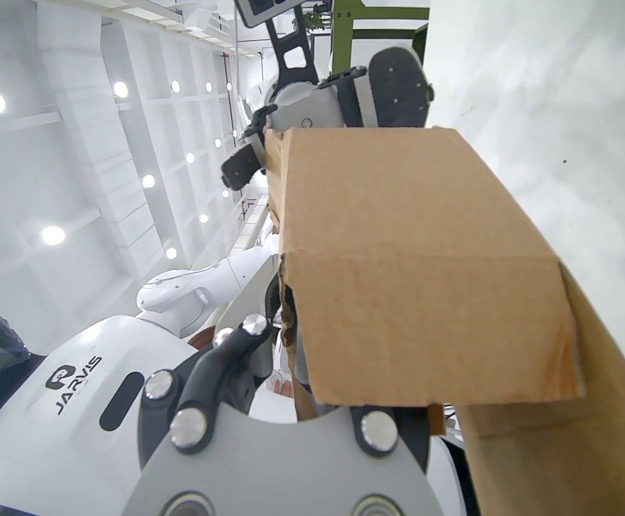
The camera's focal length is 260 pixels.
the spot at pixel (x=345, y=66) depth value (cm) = 74
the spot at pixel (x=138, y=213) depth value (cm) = 422
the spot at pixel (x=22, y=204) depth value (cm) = 276
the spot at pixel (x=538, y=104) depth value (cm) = 23
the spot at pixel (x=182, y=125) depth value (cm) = 501
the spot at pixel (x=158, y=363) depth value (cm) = 33
